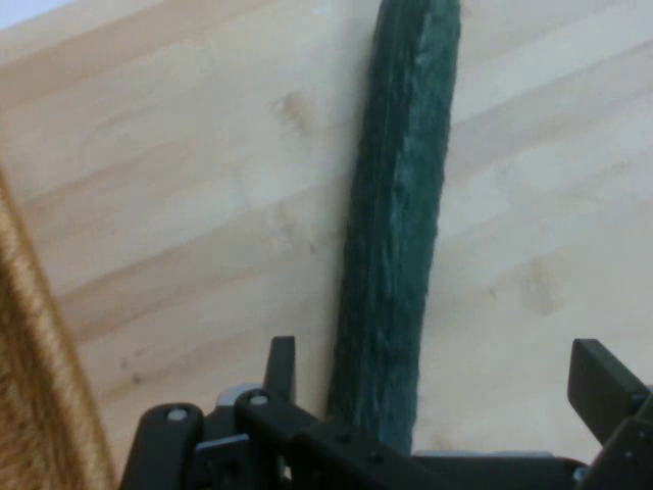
Does the camera see the surface at (502, 138) from a shorter distance than the surface at (373, 373)? no
which one is more distant the surface at (3, 242) or the surface at (442, 414) surface at (442, 414)
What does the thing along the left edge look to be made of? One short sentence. It looks like it's made of a tan woven or braided fiber.
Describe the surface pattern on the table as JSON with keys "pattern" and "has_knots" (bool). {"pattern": "wood grain in diagonal strips", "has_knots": true}
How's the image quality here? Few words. Somewhat soft and grainy, evenly lit
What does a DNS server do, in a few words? Translates domain names to IP addresses
Estimate the distance between the camera and the cucumber at (398, 255). [cm] Leave out the unit. 25.2
